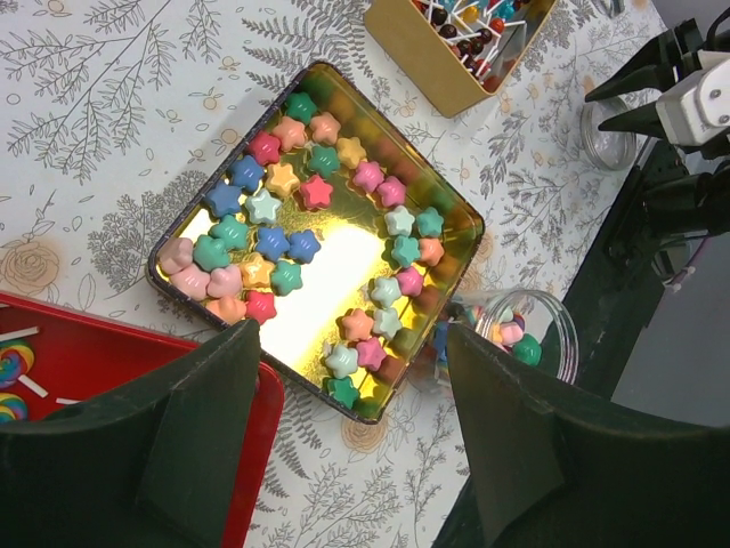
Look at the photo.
Looking at this photo, what's the depth of the spot at pixel column 497, row 514?
0.097 m
Give the depth of the spot at pixel column 687, row 234 relative to the camera.
0.562 m
Tell me how far into the scene the spot at pixel column 23, row 407 sits, measured from the camera.
0.232 m
Distance of the spot at pixel column 248, row 96 from the lens?
0.309 m
What's the camera depth reading for the spot at pixel column 520, row 191?
0.429 m
